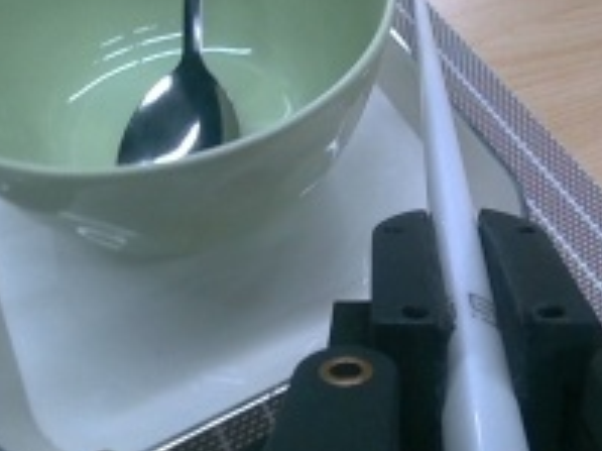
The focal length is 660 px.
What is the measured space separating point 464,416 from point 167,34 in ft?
0.587

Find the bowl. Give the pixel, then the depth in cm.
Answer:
(107,34), 21.4 cm

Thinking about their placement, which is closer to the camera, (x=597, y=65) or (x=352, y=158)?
(x=352, y=158)

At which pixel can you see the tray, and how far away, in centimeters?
[137, 334], 18.2 centimeters

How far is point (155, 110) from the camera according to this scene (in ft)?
0.632

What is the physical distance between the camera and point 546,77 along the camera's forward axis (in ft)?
0.780

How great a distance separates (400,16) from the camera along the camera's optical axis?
25.4 centimetres

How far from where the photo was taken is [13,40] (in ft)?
0.644

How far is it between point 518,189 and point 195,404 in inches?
4.17

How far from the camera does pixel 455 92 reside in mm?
233

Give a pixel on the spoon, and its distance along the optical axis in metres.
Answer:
(183, 95), 0.191 metres

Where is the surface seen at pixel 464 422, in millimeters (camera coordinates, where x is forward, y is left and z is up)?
(75, -19, -23)

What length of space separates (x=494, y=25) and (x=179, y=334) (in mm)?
170

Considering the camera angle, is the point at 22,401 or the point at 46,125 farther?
the point at 46,125

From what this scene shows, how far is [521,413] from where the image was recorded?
77 mm

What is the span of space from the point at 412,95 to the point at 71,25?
110 mm

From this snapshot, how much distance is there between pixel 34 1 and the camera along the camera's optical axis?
199 mm

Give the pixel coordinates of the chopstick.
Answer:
(470, 322)

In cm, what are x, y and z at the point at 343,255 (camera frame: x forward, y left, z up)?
(19.4, -1.3, -0.9)

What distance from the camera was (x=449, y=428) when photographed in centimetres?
7.6
